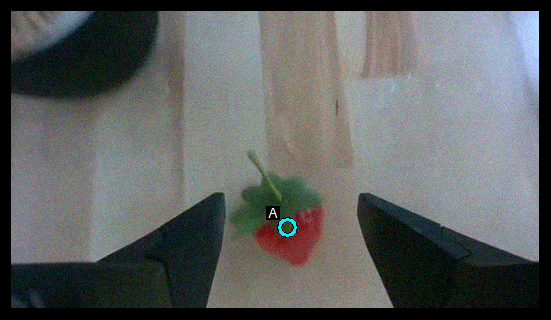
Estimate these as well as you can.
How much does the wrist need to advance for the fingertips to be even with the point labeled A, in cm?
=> Approximately 0.7 centimetres
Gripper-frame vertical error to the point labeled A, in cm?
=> 1.5 centimetres down
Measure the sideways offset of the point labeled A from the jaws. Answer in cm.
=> 0.4 centimetres to the left
